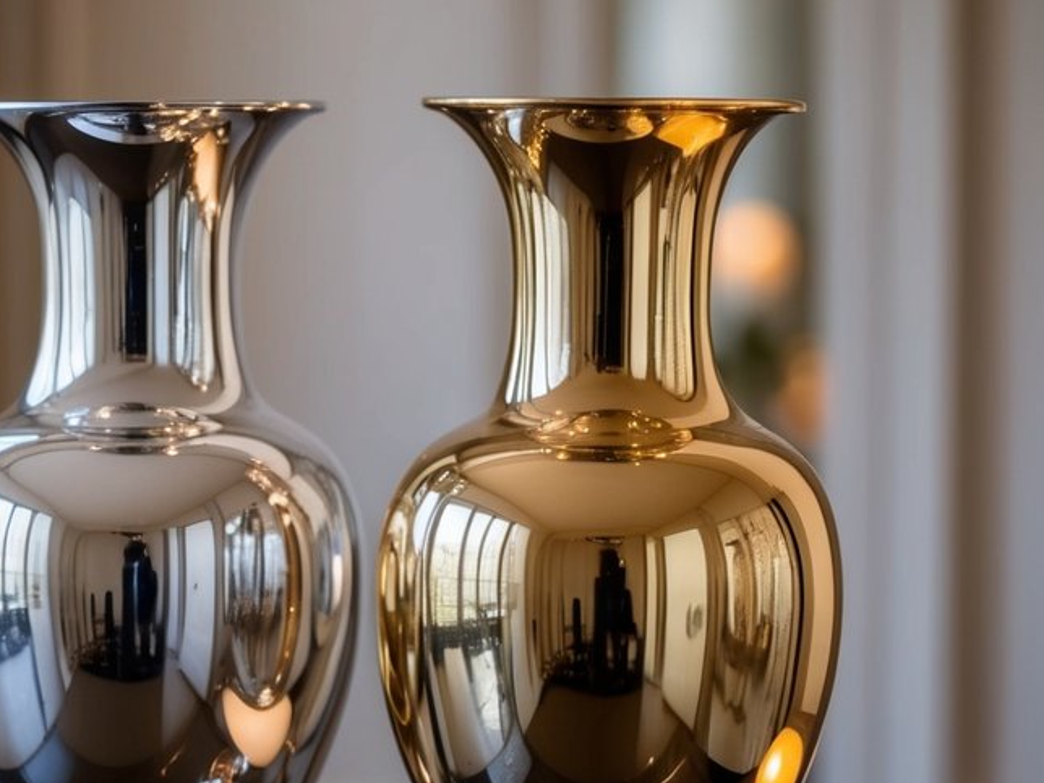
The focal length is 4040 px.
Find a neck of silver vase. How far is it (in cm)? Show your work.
Location: (138, 250)
Opposite edges: (130, 423), (141, 104)
Apparent size = √((141 - 130)² + (423 - 104)²) = 319 px
Actual size ≈ 10.7 cm
Depth = focal length × actual size / apparent size = 4040 × 10.7 / 319 = 135.5 cm
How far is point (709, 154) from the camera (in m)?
1.297
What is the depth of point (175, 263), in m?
1.350
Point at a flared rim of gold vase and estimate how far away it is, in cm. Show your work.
Location: (613, 104)
Opposite edges: (423, 104), (803, 104)
Apparent size = 803 - 423 = 380 px
Actual size ≈ 11.9 cm
Depth = focal length × actual size / apparent size = 4040 × 11.9 / 380 = 126.5 cm
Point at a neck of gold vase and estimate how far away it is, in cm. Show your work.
Location: (611, 250)
Opposite edges: (607, 104), (615, 420)
Apparent size = √((615 - 607)² + (420 - 104)²) = 316 px
Actual size ≈ 10.1 cm
Depth = focal length × actual size / apparent size = 4040 × 10.1 / 316 = 129.1 cm
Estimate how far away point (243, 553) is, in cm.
131.5
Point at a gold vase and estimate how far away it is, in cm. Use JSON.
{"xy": [605, 702], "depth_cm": 125.4}
